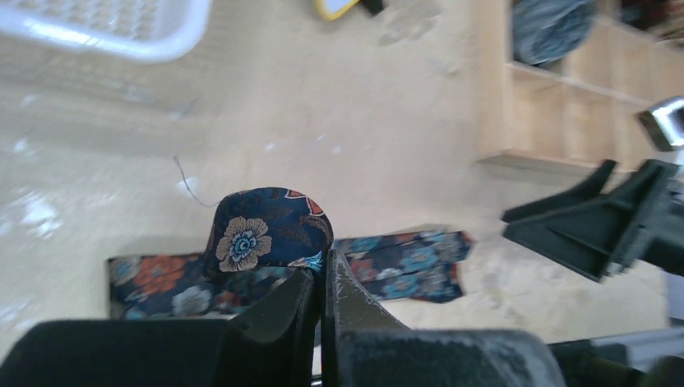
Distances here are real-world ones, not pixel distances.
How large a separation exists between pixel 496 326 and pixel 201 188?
390 mm

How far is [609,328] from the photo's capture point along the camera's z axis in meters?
0.53

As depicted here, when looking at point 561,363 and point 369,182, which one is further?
point 561,363

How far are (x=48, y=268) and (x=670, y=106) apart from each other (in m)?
0.52

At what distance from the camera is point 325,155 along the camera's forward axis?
0.37m

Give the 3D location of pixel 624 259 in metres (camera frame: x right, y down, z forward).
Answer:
(0.218, 0.051, 0.266)

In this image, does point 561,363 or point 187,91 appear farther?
point 561,363

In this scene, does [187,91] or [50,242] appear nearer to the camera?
[50,242]

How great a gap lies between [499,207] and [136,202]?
0.42 meters

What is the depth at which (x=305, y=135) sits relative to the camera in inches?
14.46

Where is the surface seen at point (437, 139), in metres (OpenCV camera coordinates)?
(0.118, -0.067, 0.433)

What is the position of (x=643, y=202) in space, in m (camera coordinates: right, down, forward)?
(0.225, 0.007, 0.258)

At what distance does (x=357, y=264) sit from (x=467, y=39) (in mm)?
331

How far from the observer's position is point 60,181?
28.4 cm

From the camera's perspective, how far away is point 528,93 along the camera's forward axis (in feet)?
1.62

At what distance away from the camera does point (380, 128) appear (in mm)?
403

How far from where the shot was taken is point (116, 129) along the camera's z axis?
302mm

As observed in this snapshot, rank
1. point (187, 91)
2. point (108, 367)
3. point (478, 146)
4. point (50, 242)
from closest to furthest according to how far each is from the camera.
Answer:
1. point (108, 367)
2. point (50, 242)
3. point (187, 91)
4. point (478, 146)

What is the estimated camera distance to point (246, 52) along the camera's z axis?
1.150 feet

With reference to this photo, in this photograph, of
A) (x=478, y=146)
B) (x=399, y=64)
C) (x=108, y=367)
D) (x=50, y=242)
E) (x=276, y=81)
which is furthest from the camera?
(x=478, y=146)

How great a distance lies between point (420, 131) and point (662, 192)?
0.23m

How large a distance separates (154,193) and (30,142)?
9.6 centimetres

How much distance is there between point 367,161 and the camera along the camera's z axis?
392mm
